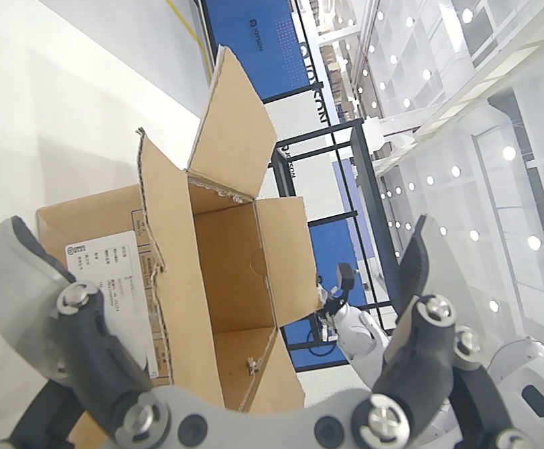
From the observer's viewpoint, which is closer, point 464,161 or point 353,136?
point 353,136

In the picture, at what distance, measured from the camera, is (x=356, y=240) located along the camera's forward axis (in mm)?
3399

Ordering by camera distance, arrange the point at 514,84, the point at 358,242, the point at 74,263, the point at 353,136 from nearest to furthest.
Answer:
the point at 74,263 → the point at 353,136 → the point at 358,242 → the point at 514,84

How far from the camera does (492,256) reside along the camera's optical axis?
524.8cm

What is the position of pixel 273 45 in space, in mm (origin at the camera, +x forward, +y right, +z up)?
(3421, 21, 1978)

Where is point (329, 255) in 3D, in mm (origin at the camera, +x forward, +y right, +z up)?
(3335, 593, -317)

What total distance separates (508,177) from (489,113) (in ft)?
3.289

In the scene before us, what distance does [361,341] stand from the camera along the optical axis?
2.604ft

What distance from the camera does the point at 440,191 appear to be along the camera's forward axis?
5.967 metres

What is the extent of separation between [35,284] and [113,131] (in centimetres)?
42.3

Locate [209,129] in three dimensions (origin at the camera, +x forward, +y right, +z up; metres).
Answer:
(0.280, -0.056, 0.085)

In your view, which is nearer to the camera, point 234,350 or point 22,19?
point 22,19

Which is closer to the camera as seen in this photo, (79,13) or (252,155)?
(252,155)

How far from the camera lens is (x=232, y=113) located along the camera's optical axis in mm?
314

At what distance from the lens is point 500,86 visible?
4432 mm

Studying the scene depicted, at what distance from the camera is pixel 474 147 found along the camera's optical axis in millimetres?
5117

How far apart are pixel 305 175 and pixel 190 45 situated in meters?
1.703

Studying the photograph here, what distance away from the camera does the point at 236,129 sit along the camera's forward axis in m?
0.339

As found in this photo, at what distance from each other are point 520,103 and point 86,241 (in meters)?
5.711

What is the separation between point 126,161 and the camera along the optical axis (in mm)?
457

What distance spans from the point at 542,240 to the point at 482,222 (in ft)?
3.091

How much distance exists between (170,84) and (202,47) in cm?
135.0

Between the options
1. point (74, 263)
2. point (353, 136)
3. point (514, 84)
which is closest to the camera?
point (74, 263)
